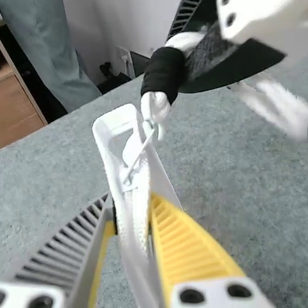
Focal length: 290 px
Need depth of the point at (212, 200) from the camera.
From the lens, the point at (212, 200) is about 377mm away.

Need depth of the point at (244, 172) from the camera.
From the lens, the point at (244, 172) is about 400mm away.

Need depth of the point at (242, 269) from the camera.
From the lens, the point at (242, 269) is about 307mm away.

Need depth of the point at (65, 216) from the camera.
From the lens, the point at (65, 216) is about 402mm away.

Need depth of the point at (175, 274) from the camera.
From the lens, the point at (175, 274) is about 89mm away.

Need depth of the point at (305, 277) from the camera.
From the lens, the point at (305, 277) is about 291mm away.

